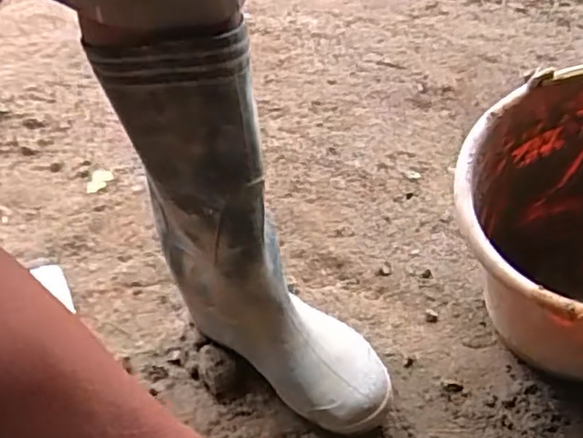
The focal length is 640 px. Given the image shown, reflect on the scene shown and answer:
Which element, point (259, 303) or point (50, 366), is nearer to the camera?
point (50, 366)

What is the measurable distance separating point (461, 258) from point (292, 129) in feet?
1.186

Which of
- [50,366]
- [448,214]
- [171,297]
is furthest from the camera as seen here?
[448,214]

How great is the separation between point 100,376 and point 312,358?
0.326 m

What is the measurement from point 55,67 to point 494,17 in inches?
33.14

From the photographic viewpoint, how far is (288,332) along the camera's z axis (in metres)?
0.611

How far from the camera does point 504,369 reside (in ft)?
2.163

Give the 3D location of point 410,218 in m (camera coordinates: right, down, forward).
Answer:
(0.160, 0.002, 0.845)

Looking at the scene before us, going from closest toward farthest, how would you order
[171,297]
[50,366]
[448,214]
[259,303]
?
[50,366]
[259,303]
[171,297]
[448,214]

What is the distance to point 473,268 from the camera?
75.5 cm

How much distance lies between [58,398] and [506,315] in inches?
16.92

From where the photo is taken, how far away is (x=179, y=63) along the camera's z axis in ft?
1.628

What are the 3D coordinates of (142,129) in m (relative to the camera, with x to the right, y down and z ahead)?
(-0.114, -0.066, 0.538)

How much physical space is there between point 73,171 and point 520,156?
60.7cm

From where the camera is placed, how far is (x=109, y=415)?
0.302 m

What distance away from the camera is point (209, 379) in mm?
656

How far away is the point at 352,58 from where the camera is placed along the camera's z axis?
3.844ft

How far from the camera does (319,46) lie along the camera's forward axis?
1.222 metres

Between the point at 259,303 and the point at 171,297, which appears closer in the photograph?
the point at 259,303

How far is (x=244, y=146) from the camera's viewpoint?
538 mm

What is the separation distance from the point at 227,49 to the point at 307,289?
33.7 cm

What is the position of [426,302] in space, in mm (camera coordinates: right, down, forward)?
(160, 99, 736)
